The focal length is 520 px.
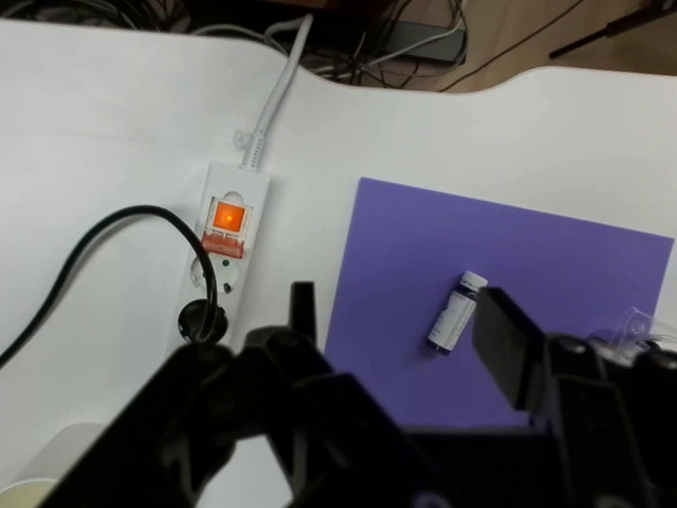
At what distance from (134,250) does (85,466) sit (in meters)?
0.373

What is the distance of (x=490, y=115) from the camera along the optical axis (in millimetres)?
480

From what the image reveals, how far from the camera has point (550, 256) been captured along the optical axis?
1.679 ft

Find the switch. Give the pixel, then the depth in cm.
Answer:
(229, 218), 42.0 cm

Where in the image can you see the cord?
[154,210]

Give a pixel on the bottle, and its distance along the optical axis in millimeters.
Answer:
(454, 317), 476 millimeters

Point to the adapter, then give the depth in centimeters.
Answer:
[231, 285], 42.6 centimeters

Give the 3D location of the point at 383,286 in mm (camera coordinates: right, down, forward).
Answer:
(41, 30, 481)

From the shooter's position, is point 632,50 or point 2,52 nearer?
point 2,52

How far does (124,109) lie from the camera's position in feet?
1.344

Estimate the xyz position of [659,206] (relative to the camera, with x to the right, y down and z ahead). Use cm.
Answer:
(31.4, -4.7, 53.0)

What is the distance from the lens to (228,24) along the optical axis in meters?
1.070

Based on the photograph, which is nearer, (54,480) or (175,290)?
(54,480)

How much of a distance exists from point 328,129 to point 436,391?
268 mm

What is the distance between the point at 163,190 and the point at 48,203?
92 millimetres

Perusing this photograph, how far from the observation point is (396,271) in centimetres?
48.1

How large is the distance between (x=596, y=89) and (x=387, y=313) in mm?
285

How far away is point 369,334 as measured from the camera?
48.5 cm

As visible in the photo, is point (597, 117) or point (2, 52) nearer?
point (2, 52)

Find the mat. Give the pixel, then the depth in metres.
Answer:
[401, 262], 0.481 metres

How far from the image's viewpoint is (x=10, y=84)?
389 mm

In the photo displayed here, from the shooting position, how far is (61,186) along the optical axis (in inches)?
16.06
